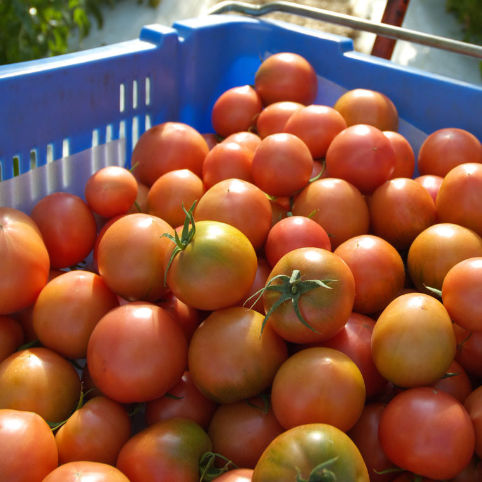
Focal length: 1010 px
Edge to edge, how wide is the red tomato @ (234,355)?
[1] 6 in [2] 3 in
2
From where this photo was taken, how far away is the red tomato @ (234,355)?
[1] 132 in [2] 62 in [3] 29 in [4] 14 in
3
